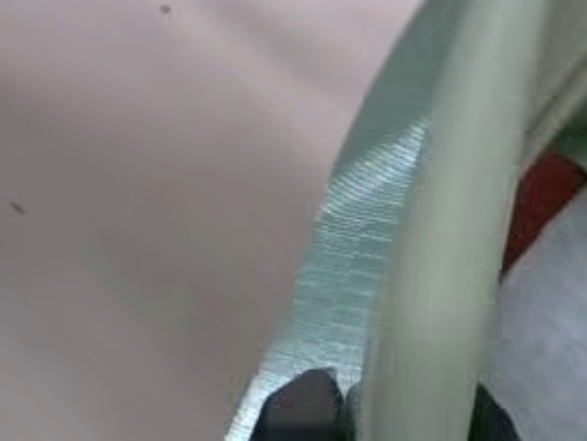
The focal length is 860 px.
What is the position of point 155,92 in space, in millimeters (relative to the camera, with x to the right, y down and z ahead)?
(-44, -41, 280)

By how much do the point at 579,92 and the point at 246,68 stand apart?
206mm

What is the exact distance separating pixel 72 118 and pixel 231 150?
5.0cm

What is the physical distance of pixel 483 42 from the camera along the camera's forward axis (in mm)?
77

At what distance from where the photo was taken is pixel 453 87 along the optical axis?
0.252 ft

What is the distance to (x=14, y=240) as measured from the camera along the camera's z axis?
242mm

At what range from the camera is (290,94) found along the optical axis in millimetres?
288

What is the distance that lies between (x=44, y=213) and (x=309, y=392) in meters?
0.189

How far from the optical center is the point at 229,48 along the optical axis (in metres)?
0.295

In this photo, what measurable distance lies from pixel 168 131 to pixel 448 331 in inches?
8.36

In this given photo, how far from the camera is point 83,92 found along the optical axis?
0.904 ft

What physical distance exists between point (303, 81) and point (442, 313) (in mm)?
230

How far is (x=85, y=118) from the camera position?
27.0 centimetres

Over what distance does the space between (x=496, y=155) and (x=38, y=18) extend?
246 millimetres

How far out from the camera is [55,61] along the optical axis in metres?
0.281

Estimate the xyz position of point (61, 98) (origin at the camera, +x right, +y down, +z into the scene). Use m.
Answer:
(-0.072, -0.038, 0.272)

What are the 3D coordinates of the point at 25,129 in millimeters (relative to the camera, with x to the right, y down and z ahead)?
(-82, -28, 264)

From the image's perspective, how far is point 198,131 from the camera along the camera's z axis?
273mm
